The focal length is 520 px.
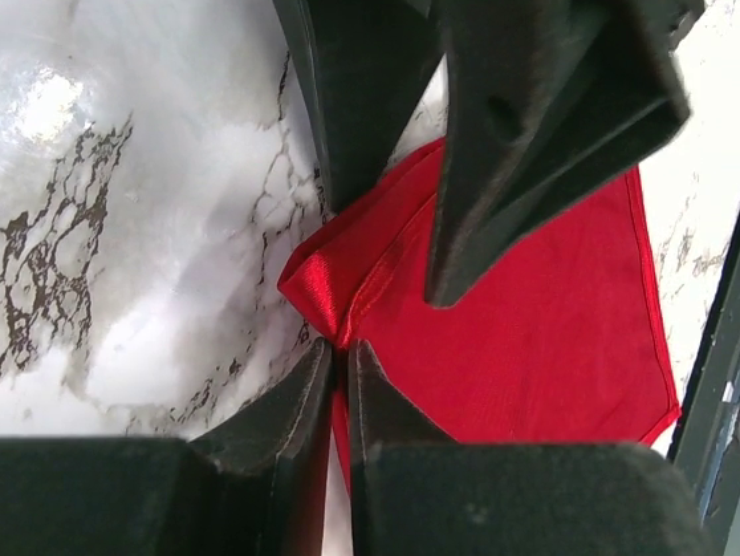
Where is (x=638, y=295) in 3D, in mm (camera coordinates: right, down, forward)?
(155, 10, 299)

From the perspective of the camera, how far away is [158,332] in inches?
5.95

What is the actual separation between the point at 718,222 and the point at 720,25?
129 mm

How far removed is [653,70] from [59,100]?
0.451 feet

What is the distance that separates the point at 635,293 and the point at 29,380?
293mm

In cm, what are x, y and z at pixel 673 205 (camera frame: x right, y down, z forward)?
(18.9, -4.6, 32.5)

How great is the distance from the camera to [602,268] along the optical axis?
277 mm

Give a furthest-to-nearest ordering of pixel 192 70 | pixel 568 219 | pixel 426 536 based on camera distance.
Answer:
pixel 568 219, pixel 192 70, pixel 426 536

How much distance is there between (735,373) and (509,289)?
291 millimetres

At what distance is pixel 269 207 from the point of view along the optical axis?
0.17 meters

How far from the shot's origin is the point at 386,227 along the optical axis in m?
0.18

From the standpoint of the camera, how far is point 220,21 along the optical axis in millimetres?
155

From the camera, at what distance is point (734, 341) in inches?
15.73

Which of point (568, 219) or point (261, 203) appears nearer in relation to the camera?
point (261, 203)

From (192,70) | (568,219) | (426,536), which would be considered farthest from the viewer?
(568,219)

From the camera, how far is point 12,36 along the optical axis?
0.412ft

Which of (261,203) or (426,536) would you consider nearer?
(426,536)

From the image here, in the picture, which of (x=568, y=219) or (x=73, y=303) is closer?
(x=73, y=303)

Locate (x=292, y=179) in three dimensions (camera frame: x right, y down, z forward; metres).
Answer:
(-0.026, -0.032, 0.172)

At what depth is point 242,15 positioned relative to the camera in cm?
15.8

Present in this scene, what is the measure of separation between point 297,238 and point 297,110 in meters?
0.04

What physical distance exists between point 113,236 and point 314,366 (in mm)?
71

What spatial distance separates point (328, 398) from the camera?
3.86 inches
